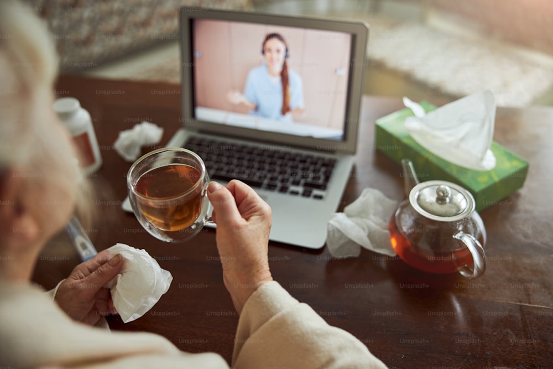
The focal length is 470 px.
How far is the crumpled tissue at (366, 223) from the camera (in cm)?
90.6
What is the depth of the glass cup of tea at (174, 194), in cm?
73.3
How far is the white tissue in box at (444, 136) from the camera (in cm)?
102.5
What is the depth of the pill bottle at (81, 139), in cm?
105.3
